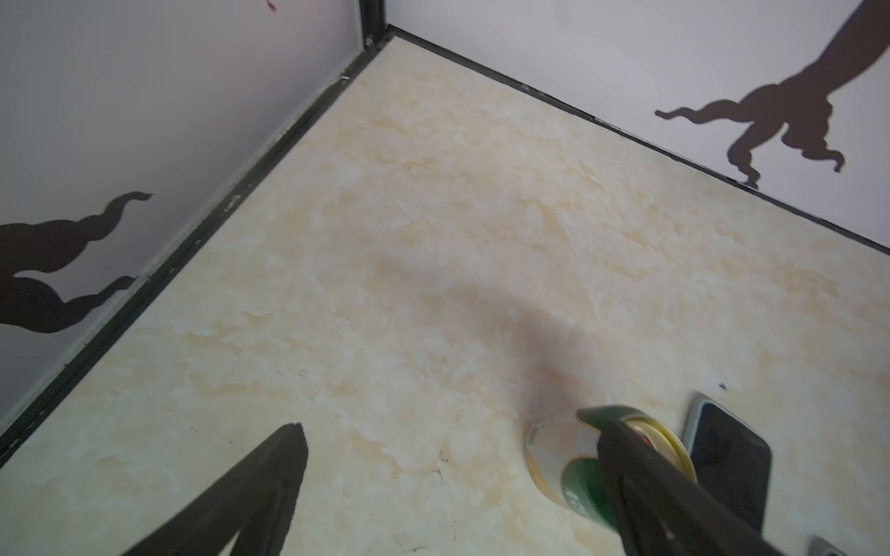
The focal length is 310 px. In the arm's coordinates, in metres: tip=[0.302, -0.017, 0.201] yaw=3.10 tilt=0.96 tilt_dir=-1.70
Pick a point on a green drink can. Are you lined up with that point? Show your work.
Green drink can: pixel (554, 447)
Where the gripper would land, going straight down: (418, 442)
Gap right in the picture ≈ 0.090 m
Gap up in the picture ≈ -0.003 m
Picture right, in the arm's axes = (cos(yaw), sin(yaw)) = (cos(3.10), sin(3.10)) = (-0.999, 0.042)
Picture up, in the arm's axes = (-sin(yaw), cos(yaw)) = (-0.042, -0.999)
Move = gap right · picture right + gap up · picture up = 0.090 · (-0.999, 0.042) + (-0.003) · (-0.042, -0.999) = (-0.090, 0.007) m
Target = tip + move = (0.302, -0.017) + (-0.090, 0.007) = (0.212, -0.010) m
Distance to move = √((-0.090)² + 0.007²) = 0.090 m
Lined up (within 0.02 m)? 0.090 ≥ 0.02, so no
